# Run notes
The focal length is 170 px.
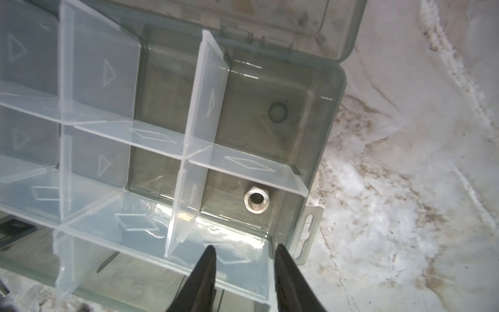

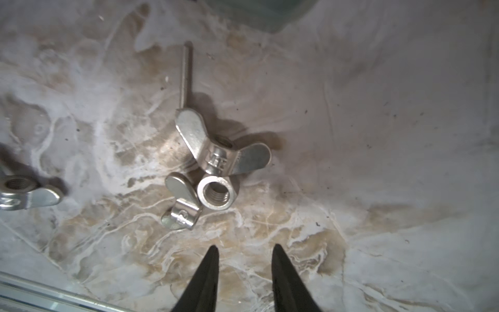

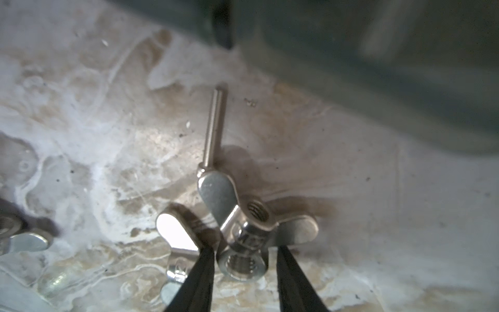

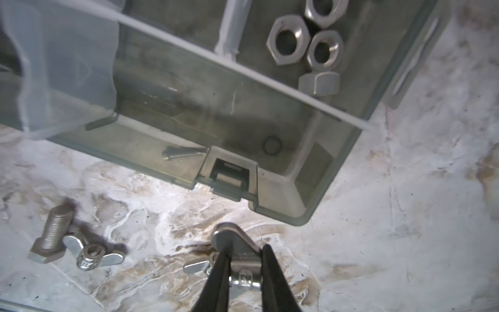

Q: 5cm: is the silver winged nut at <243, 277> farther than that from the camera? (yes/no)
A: yes
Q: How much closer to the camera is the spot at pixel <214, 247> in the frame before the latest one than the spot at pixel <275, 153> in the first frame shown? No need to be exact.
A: 5cm
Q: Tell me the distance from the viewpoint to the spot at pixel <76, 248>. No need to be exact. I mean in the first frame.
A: approx. 13cm
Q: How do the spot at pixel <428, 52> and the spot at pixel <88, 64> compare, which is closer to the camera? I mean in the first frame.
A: the spot at pixel <88, 64>
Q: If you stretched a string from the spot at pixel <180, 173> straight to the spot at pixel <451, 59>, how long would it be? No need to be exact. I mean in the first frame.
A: approx. 20cm
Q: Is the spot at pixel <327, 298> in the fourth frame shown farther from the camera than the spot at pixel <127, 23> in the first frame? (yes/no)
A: yes
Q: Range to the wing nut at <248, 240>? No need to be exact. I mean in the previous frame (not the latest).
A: approx. 7cm
